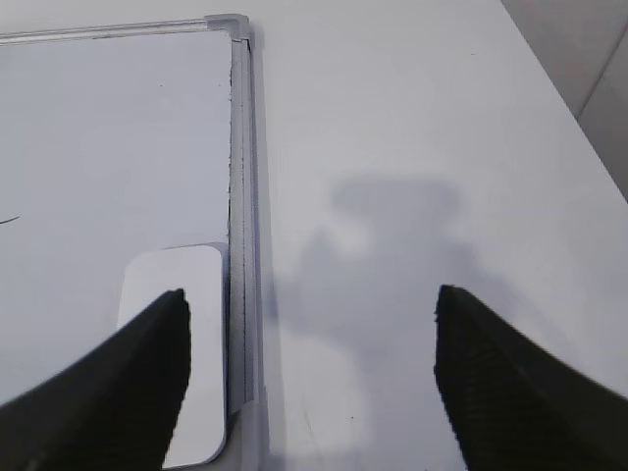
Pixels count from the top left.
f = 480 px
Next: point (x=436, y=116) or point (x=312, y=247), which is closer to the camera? Point (x=312, y=247).
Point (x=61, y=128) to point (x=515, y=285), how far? 386 millimeters.
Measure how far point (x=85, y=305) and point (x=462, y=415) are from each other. 280 millimeters.
